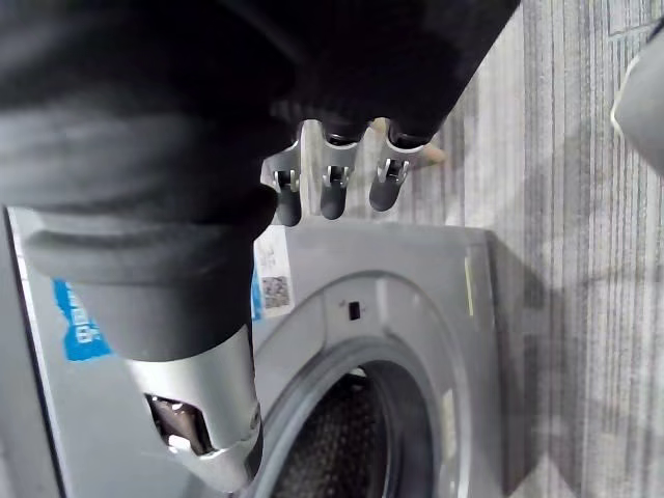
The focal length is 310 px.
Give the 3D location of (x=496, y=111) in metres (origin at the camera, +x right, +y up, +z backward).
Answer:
(0.322, 0.280, -0.581)

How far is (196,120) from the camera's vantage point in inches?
1.71

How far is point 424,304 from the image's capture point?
1.242 feet

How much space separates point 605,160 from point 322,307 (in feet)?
1.788

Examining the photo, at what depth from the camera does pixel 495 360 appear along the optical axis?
1.835ft

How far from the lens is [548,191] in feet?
1.770

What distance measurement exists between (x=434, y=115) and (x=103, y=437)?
0.176 metres

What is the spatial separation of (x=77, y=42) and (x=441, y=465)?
50.2cm

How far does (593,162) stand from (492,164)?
15.1 cm

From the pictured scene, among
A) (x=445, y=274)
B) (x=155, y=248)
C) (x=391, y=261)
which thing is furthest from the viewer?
(x=445, y=274)

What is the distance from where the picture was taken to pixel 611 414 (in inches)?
19.71

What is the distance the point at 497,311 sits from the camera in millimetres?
608

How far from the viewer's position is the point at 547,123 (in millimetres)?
534

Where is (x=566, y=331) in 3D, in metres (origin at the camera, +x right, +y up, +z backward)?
(0.419, -0.120, -0.536)

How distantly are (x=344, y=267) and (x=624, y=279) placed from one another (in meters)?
0.500

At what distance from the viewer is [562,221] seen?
52.9cm

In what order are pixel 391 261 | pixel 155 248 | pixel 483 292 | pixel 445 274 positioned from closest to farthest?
pixel 155 248 < pixel 391 261 < pixel 445 274 < pixel 483 292

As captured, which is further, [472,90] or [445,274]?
[472,90]

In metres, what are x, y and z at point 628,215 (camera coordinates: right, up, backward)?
(0.470, 0.071, -0.475)

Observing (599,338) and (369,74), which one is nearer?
(369,74)

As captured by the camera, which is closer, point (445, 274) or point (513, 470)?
point (445, 274)

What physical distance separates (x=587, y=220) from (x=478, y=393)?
1.095ft

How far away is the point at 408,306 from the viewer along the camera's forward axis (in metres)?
0.350
